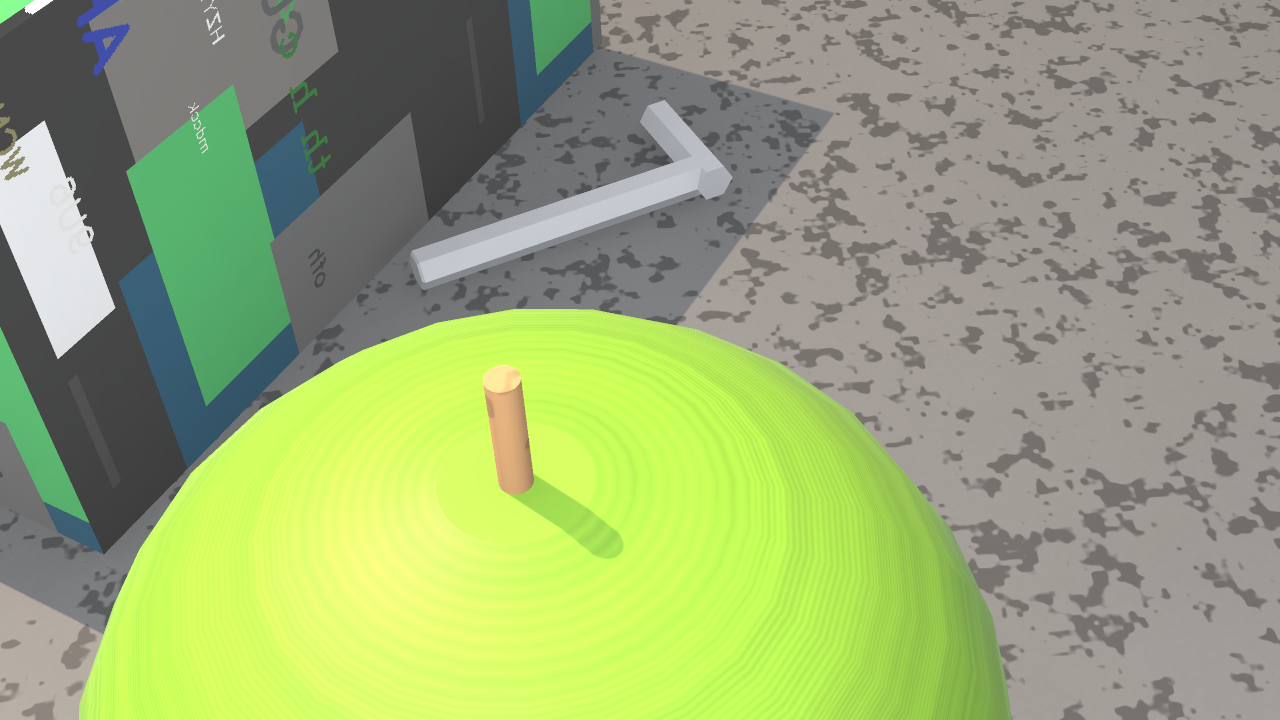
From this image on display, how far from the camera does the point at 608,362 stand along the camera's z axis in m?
0.118

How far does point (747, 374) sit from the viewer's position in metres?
0.122

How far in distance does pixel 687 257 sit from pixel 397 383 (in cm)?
11.9

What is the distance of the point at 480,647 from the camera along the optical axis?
0.324 ft

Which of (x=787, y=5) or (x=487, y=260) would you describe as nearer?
(x=487, y=260)

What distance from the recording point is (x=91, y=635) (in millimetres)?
186

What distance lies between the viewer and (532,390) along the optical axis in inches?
4.50

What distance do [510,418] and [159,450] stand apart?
0.111 metres

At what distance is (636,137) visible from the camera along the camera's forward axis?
0.833ft

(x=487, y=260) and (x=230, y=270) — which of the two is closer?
(x=230, y=270)

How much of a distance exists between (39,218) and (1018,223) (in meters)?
0.142

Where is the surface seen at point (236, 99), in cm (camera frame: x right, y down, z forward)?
(-5.0, -3.2, 18.9)

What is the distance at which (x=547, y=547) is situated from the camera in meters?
0.103

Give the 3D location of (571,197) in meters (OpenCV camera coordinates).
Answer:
(-0.011, -0.025, 0.235)

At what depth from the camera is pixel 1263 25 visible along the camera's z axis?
10.67 inches
